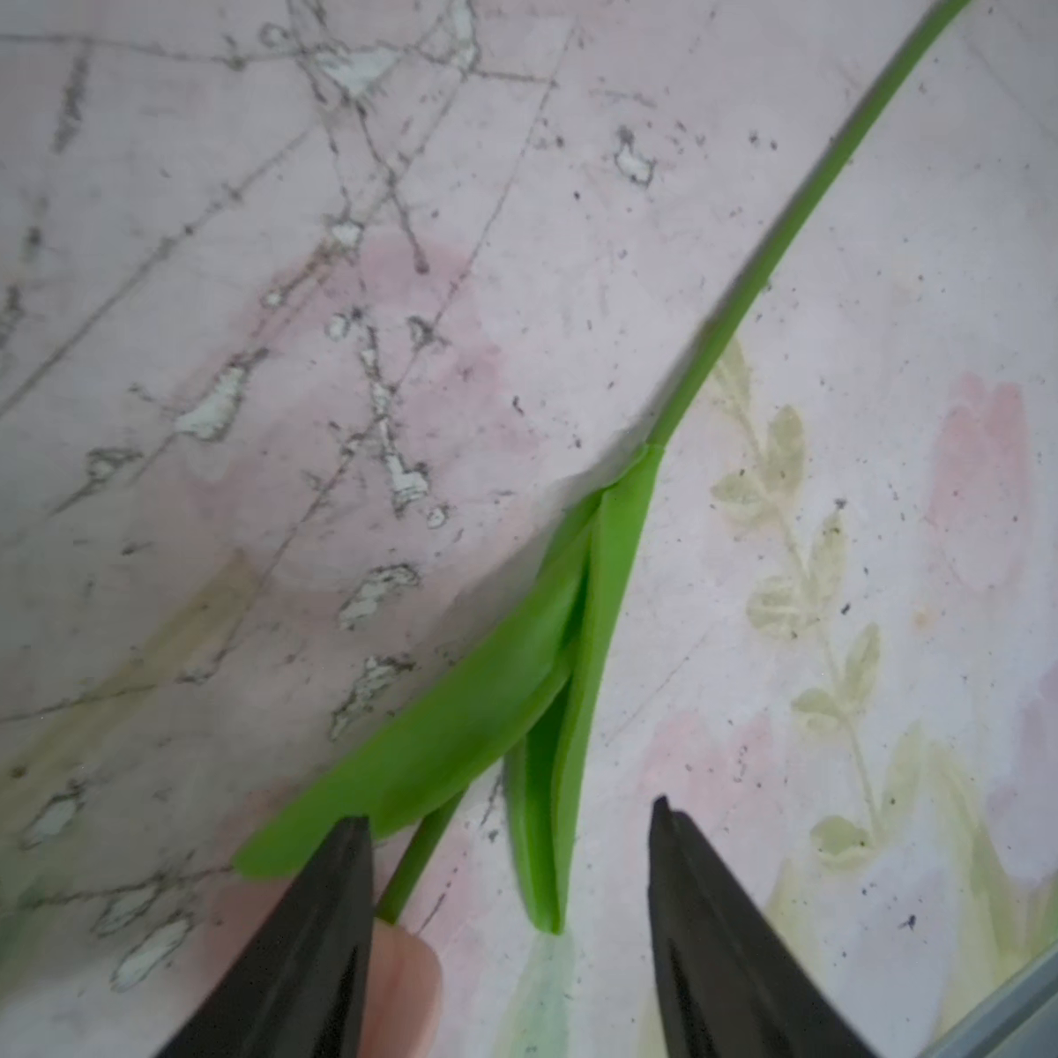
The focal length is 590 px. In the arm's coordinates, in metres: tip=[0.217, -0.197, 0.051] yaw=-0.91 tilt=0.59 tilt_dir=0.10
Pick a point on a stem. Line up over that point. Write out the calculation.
Stem: pixel (715, 336)
Where the gripper would land: (471, 788)
Gap right in the image ≈ 0.066 m
Gap up in the image ≈ 0.094 m
Image right, in the arm's axes = (cos(yaw), sin(yaw)) = (cos(-0.91), sin(-0.91)) = (0.614, -0.790)
Image up, in the arm's axes = (-sin(yaw), cos(yaw)) = (0.790, 0.614)
Move = gap right × image right + gap up × image up = 0.066 × (0.614, -0.790) + 0.094 × (0.790, 0.614) = (0.115, 0.006) m
New position = tip + move = (0.217, -0.197) + (0.115, 0.006) = (0.332, -0.191) m
Distance to move = √(0.115² + 0.006²) = 0.115 m
Already lined up (within 0.02 m)? 0.115 ≥ 0.02, so no
